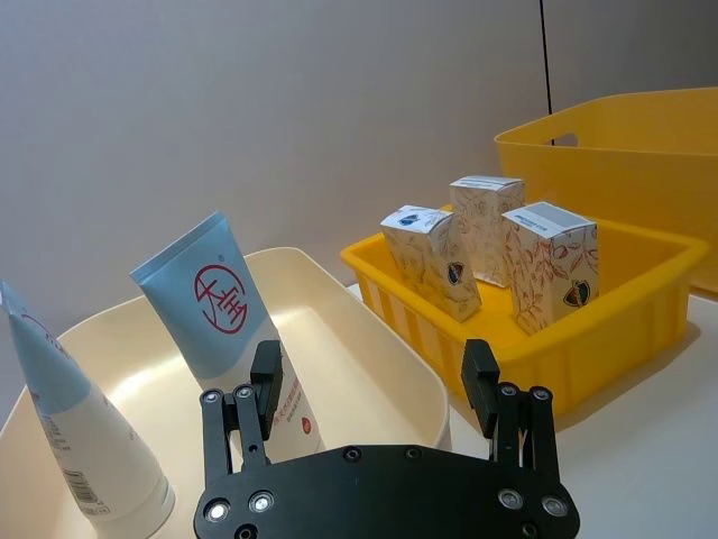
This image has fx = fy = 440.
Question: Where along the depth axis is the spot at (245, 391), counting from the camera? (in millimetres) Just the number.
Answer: 158

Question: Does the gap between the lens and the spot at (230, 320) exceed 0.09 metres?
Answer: Yes

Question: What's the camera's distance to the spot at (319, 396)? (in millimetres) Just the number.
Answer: 354

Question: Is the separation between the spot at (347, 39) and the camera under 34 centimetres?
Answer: No

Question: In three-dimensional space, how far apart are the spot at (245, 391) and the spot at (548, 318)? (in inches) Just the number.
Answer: 9

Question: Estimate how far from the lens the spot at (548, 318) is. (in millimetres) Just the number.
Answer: 312

